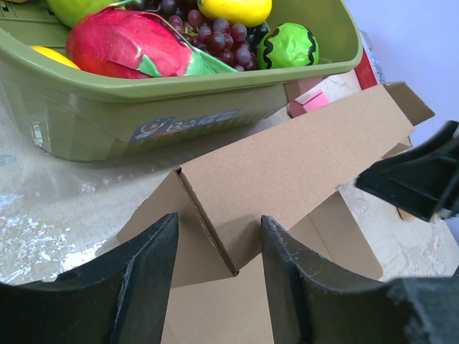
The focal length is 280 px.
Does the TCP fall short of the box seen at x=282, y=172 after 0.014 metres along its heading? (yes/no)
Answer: yes
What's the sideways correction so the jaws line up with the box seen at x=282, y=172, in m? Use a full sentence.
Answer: The arm's lateral step to align the jaws with the box seen at x=282, y=172 is 0.038 metres right.
